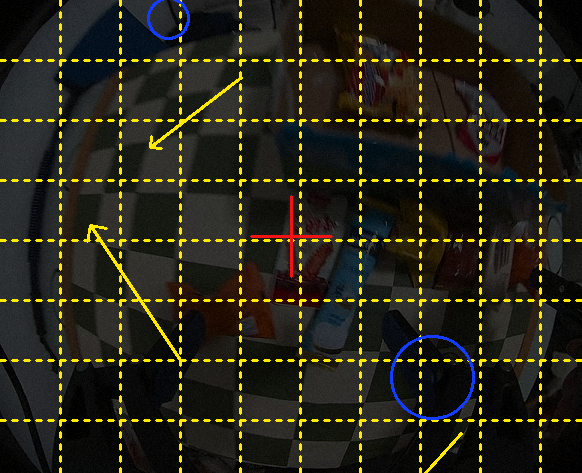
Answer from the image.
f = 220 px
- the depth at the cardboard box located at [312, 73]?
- 215 millimeters.
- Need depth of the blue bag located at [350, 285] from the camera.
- 206 millimeters.
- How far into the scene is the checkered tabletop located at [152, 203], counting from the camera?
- 234 millimeters.
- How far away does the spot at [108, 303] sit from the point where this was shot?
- 240 millimeters.
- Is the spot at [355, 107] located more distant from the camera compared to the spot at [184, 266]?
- No.
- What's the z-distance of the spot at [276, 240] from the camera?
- 225 millimeters.
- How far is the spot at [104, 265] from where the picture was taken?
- 240 millimeters.
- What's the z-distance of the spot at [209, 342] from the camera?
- 230 millimeters.
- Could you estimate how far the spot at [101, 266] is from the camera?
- 240 millimeters.
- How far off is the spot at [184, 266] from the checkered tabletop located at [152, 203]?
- 92 millimeters.
